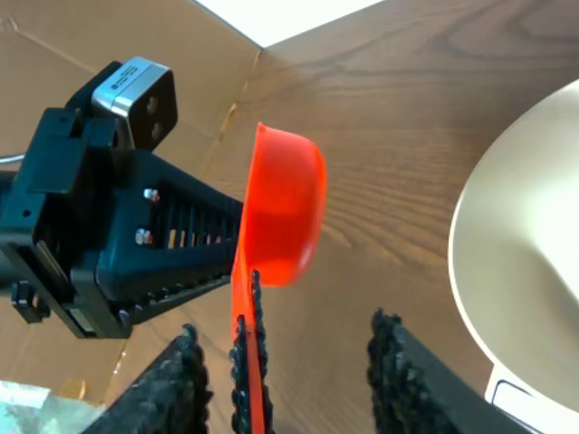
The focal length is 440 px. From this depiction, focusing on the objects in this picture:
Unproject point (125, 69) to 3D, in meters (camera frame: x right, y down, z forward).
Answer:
(-0.083, -0.074, 0.214)

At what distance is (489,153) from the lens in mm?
250

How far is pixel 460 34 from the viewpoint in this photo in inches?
18.18

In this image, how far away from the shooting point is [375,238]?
44.6cm

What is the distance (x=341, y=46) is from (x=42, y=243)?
0.600 m

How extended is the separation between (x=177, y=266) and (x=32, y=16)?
780mm

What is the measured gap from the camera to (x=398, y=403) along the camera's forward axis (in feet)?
0.235

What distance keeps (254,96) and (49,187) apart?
29.27 inches

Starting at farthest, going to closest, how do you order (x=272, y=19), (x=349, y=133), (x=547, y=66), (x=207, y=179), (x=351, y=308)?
(x=207, y=179) > (x=272, y=19) > (x=349, y=133) > (x=351, y=308) > (x=547, y=66)

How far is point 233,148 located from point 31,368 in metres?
0.563

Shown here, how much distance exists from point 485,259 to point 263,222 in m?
0.159

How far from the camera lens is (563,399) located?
0.610 feet

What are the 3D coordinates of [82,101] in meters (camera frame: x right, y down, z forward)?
(-0.096, -0.054, 0.197)

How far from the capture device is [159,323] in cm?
78.9

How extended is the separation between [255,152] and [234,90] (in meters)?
0.805

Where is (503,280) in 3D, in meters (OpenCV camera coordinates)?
(0.119, 0.035, 0.249)

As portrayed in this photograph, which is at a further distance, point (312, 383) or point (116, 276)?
point (312, 383)

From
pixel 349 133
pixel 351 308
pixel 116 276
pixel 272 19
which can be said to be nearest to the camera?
pixel 116 276

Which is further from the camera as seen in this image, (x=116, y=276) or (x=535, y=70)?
(x=535, y=70)

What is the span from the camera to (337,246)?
0.486 metres

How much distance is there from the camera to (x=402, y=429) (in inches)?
2.44

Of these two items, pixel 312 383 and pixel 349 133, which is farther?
pixel 349 133

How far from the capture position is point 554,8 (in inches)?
14.96
